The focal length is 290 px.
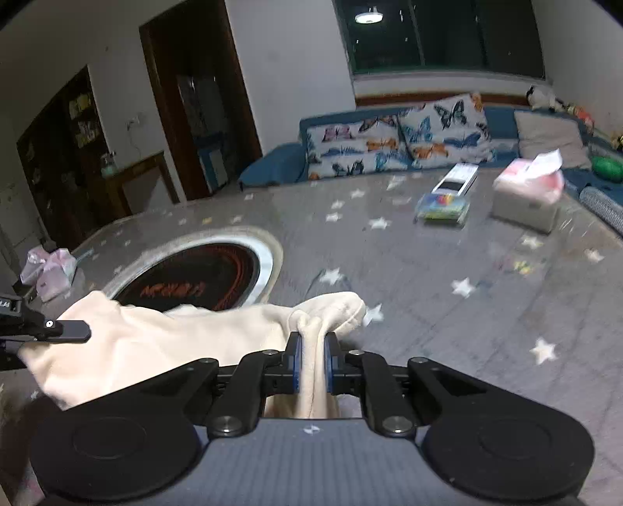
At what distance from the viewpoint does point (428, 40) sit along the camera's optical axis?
1.868 metres

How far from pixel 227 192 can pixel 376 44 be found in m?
2.277

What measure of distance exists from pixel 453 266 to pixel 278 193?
0.381 metres

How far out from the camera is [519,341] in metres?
0.166

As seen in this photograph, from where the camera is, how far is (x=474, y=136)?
4.924 feet

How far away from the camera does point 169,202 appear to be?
2.493 meters

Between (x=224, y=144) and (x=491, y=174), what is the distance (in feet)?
12.031

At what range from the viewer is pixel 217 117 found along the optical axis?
360.5 cm

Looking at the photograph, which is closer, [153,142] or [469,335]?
[469,335]

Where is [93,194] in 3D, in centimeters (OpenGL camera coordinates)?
(-185.7, 63.0, -188.4)

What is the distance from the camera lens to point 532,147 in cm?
139.7

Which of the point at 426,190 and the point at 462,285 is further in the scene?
the point at 426,190

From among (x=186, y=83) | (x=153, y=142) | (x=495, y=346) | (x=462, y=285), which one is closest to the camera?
(x=495, y=346)

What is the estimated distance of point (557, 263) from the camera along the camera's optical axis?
21.7cm

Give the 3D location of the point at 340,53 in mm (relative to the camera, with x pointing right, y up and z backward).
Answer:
(203, 1512, -1613)

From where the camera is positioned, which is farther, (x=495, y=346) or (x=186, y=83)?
(x=186, y=83)

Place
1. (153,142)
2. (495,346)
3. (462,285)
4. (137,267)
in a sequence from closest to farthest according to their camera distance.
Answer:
(495,346) → (462,285) → (137,267) → (153,142)

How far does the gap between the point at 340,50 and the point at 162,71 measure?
1.566 meters

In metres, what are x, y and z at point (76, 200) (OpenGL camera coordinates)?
(-2.570, 0.744, -2.305)

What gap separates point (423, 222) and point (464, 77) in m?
2.460

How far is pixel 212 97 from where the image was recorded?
3434 mm

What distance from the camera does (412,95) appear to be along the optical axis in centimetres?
186.2

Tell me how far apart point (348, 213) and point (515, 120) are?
6.467 ft
